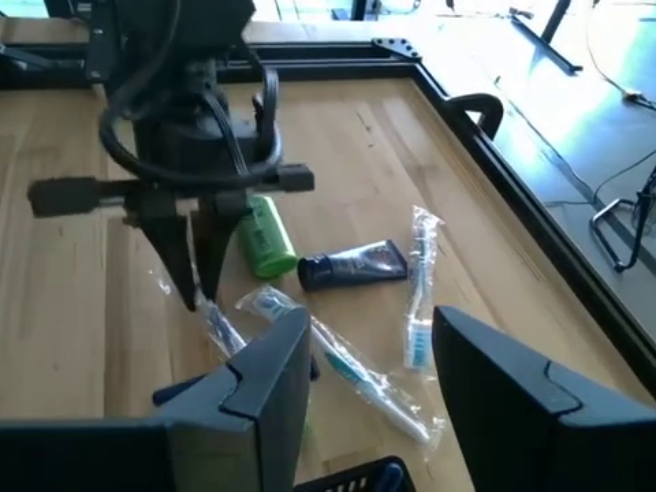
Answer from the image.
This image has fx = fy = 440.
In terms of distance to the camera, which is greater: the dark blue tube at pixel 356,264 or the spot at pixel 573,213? spot at pixel 573,213
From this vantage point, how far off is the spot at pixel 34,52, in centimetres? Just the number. 52.2
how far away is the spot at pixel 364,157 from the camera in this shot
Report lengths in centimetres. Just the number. 50.4
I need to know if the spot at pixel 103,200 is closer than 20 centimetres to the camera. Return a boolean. false
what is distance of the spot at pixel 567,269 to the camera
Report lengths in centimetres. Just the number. 41.6
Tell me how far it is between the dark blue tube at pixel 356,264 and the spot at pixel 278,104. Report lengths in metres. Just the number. 0.273
